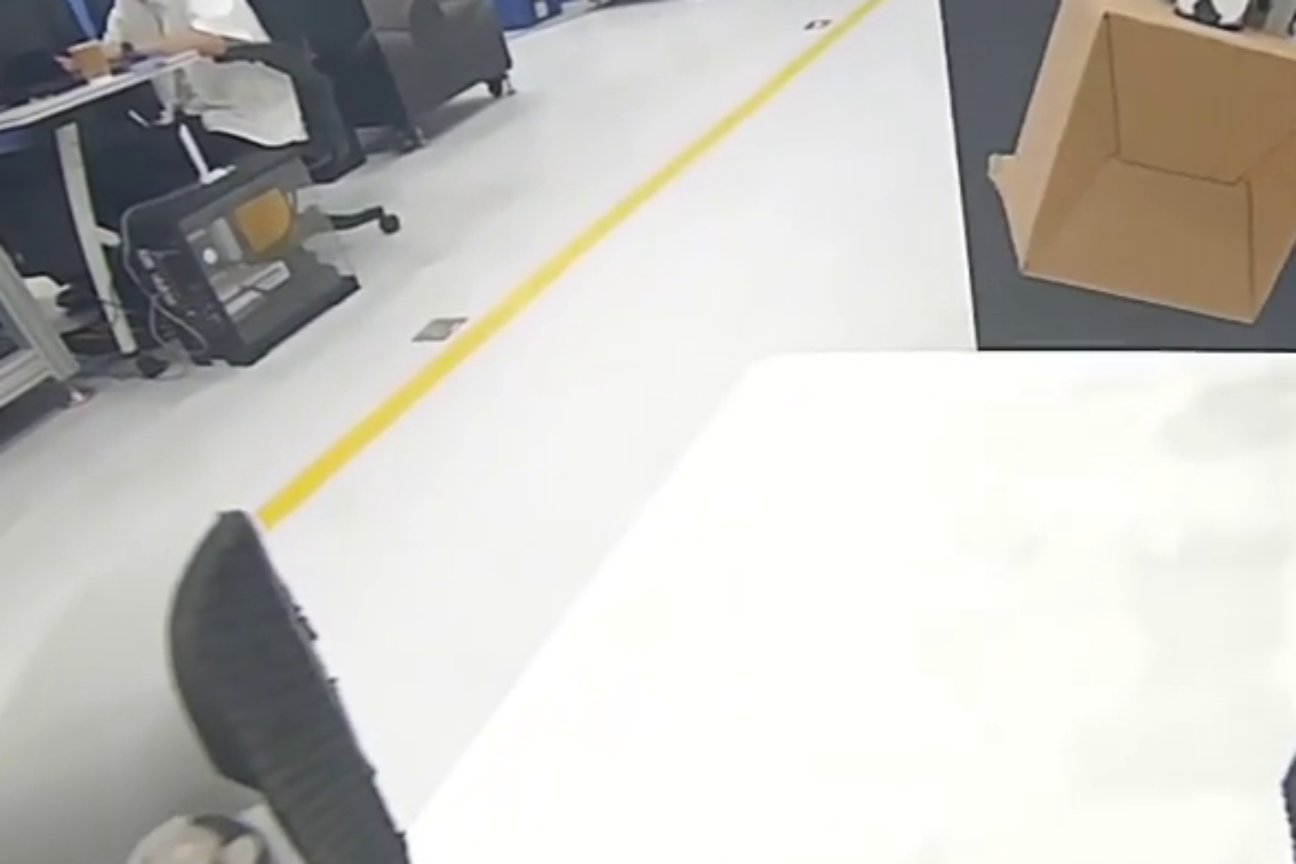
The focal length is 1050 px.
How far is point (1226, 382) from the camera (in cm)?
72.4
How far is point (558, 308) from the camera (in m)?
2.694
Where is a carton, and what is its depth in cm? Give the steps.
Position in the image: (1174, 143)
Edges: (1108, 295), (1219, 34)
Size in the image = √((1219 − 1108)² + (295 − 34)²) = 284 px
Real size ≈ 8.2 cm
Depth = focal length × real size ÷ size in the image = 1050 × 8.2 ÷ 284 = 30.3 cm
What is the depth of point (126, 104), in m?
2.762
